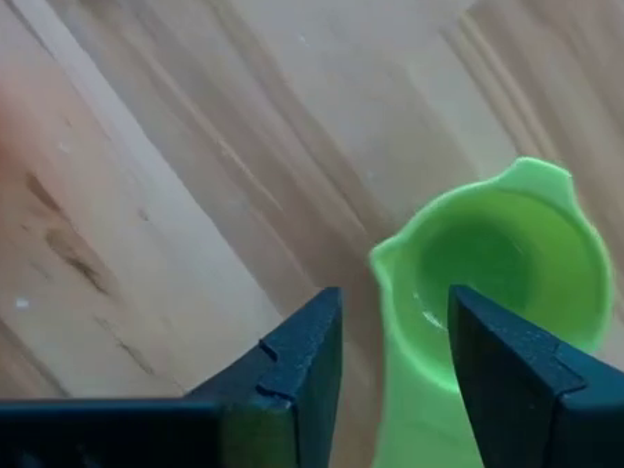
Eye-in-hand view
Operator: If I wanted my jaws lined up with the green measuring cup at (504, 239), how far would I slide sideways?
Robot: 3.7cm to the right
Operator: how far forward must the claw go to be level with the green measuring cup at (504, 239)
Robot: 4.0cm
